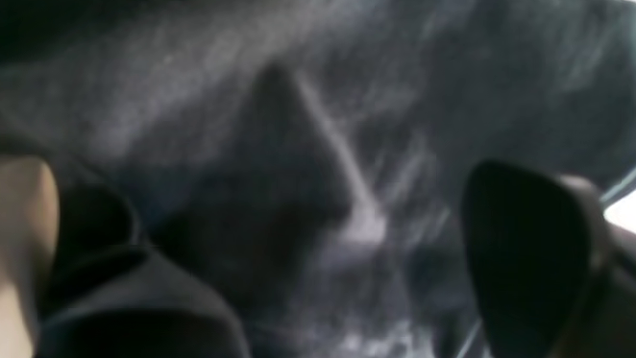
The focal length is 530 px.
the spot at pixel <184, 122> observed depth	5.4 inches
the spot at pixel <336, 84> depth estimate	5.9 inches
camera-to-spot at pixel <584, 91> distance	6.2 inches
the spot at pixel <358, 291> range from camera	5.9 inches
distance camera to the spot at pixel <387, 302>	6.1 inches
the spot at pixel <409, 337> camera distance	6.2 inches
